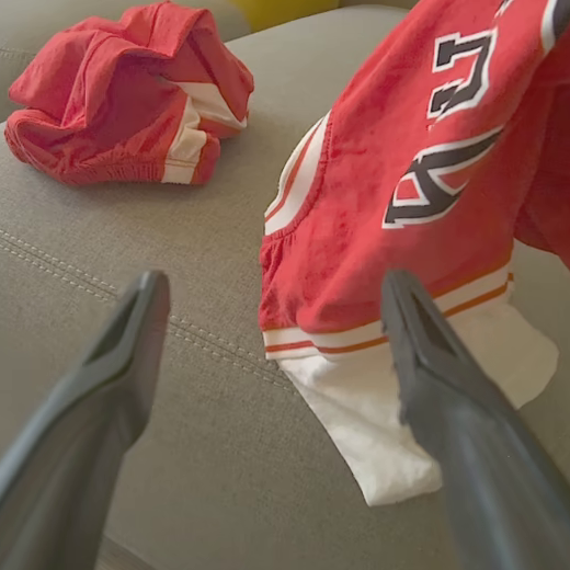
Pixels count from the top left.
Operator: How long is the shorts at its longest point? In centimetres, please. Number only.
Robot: 19
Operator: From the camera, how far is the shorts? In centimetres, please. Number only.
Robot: 38
